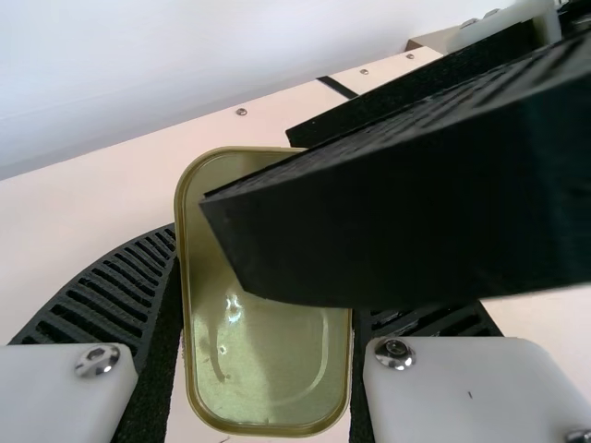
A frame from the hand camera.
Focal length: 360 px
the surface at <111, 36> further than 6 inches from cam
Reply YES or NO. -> YES
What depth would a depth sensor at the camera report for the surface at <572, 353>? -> Around 12.0 inches
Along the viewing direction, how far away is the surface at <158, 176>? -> Around 14.9 inches
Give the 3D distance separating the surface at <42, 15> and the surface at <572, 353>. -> Around 21.9 inches
